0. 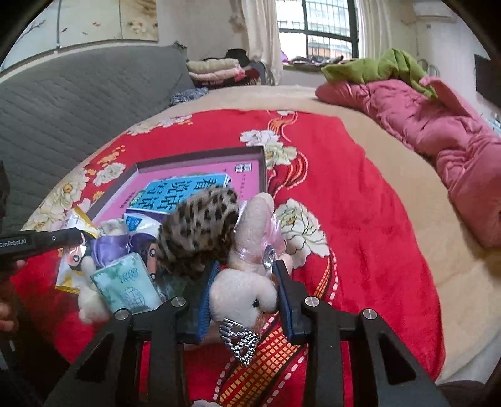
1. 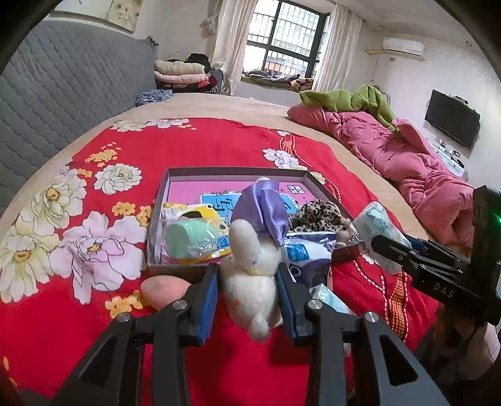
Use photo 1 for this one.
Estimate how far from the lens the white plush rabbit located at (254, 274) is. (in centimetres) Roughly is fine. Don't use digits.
ten centimetres
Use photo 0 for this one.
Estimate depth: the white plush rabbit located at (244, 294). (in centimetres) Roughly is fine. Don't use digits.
nine centimetres
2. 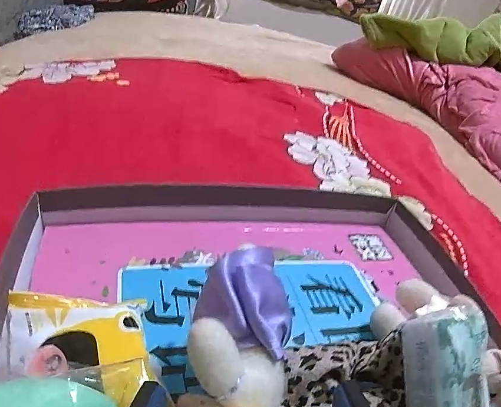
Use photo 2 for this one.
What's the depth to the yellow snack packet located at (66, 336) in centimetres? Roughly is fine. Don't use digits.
fourteen centimetres
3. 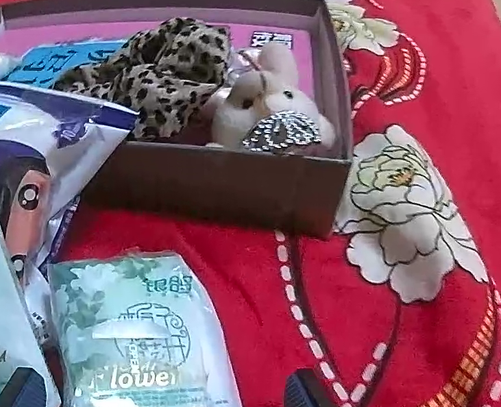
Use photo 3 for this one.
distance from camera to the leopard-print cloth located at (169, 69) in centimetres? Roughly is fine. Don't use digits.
seventeen centimetres
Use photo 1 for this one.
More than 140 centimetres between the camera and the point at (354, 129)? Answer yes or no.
no
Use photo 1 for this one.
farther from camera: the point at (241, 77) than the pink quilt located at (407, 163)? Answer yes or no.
yes
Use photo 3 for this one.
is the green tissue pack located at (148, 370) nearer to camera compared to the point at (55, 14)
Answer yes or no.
yes
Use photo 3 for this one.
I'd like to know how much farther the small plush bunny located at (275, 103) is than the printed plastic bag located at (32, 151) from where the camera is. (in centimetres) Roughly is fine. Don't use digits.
four centimetres
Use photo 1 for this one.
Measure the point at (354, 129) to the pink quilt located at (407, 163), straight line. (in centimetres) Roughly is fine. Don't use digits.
thirty-six centimetres
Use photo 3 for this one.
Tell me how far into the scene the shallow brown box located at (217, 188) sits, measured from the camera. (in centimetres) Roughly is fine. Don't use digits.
seventeen centimetres
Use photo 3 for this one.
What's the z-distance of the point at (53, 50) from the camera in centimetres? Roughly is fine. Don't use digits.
thirty centimetres
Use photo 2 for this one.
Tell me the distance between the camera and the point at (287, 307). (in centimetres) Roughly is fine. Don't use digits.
thirteen centimetres
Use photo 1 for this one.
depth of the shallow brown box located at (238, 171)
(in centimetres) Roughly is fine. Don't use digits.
thirty-eight centimetres
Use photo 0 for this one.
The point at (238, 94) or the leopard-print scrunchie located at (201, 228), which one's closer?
the leopard-print scrunchie located at (201, 228)
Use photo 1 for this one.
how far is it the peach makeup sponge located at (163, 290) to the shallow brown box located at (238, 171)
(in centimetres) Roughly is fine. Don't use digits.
twenty-eight centimetres
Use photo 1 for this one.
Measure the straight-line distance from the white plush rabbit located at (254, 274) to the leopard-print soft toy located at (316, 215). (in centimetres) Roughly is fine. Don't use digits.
eighteen centimetres
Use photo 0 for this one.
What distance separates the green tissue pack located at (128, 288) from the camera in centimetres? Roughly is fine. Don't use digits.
thirteen centimetres
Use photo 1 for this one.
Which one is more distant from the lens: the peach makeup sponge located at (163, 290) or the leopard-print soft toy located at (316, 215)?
the leopard-print soft toy
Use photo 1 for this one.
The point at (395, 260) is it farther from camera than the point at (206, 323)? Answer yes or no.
yes
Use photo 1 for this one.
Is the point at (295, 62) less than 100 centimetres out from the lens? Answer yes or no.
no
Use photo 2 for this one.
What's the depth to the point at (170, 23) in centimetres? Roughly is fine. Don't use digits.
one hundred twenty-one centimetres
